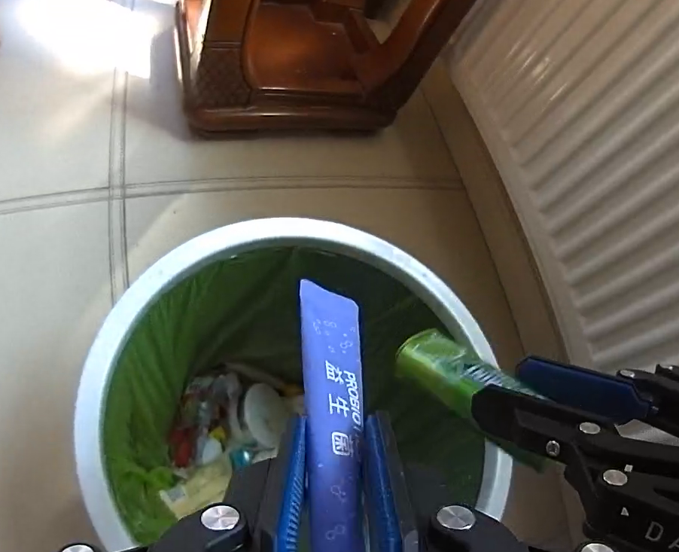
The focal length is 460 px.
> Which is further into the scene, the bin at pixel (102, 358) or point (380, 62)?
Point (380, 62)
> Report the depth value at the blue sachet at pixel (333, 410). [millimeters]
114 mm
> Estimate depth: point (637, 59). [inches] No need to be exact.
15 in
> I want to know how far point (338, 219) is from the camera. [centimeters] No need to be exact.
63 cm
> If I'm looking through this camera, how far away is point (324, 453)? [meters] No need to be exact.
0.11 m
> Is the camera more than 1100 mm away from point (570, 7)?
No
